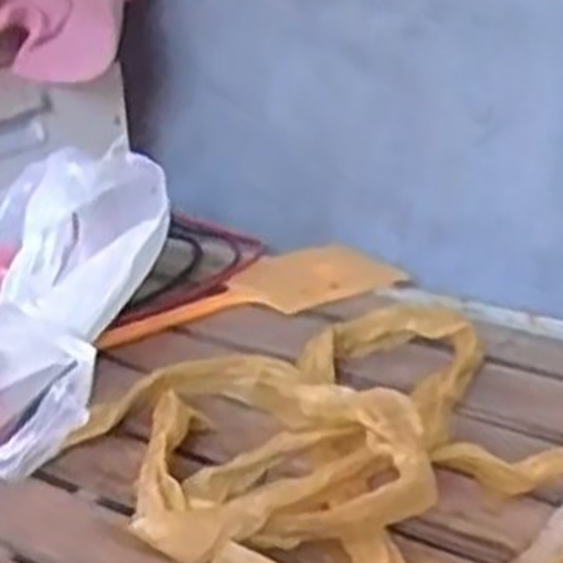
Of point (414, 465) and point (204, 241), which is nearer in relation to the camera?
point (414, 465)

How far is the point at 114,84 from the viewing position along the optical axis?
113.7 cm

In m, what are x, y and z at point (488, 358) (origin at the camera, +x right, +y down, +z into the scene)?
(0.155, 0.058, 0.886)

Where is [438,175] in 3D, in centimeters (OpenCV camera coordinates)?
(13.6, -9.2, 102.4)

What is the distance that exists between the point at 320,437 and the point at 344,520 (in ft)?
0.263

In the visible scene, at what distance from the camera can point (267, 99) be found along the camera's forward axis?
1143mm

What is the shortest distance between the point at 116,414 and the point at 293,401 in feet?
0.427

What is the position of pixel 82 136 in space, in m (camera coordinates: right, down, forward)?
(-0.190, -0.138, 1.121)

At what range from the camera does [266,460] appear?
0.739 m

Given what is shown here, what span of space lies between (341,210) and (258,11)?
20.5cm

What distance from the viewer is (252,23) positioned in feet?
3.722

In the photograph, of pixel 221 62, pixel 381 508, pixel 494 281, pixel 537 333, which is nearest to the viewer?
pixel 381 508

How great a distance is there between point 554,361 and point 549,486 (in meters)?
0.187

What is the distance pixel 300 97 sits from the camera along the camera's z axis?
1126 mm

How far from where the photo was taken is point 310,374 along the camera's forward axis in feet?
2.668

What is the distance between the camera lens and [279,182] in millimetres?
1184

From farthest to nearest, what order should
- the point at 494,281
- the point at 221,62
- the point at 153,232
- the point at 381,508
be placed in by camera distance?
the point at 221,62 → the point at 494,281 → the point at 153,232 → the point at 381,508

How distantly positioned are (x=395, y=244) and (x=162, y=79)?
1.056 ft

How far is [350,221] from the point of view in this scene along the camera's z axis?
1.113m

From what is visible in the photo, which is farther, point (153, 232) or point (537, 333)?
point (537, 333)

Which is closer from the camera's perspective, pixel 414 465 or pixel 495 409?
pixel 414 465

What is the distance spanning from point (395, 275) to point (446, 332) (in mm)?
172

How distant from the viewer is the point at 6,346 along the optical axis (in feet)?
2.321
